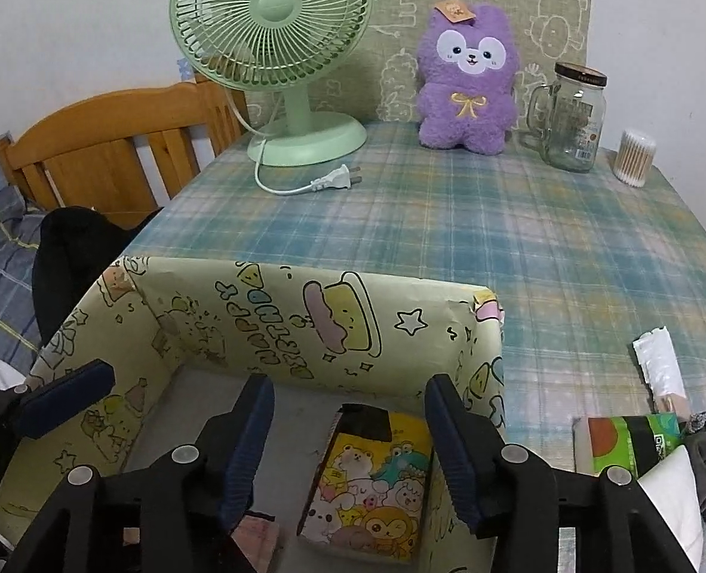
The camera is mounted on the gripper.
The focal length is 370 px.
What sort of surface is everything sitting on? A table with a plaid tablecloth
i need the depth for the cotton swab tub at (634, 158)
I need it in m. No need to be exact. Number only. 0.37
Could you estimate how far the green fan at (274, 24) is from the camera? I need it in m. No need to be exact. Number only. 0.29
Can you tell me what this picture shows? Black gripper fingers reach over an open cartoon-print box with a yellow cartoon pack inside, on a table that also has a green fan, a purple plush toy and a glass jar.
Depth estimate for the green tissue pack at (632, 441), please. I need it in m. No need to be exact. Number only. 0.15
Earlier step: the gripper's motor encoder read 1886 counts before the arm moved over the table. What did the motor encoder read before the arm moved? It read 1886 counts.
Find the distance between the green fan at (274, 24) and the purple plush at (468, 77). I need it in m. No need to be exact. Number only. 0.24
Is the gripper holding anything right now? Nothing that can be seen
